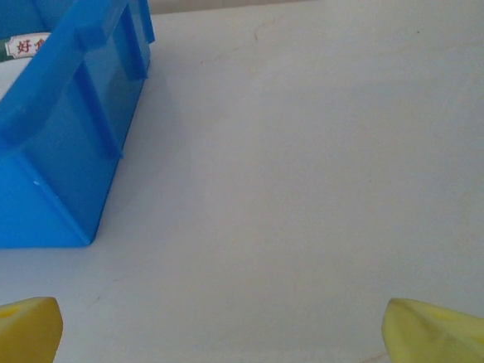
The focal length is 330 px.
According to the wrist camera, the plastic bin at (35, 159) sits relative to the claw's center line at 3 cm up.
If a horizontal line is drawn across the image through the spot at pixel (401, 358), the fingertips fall above it.
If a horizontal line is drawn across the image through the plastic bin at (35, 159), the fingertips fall below it.
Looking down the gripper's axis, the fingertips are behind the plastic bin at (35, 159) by 5 cm.
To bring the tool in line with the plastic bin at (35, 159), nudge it left.
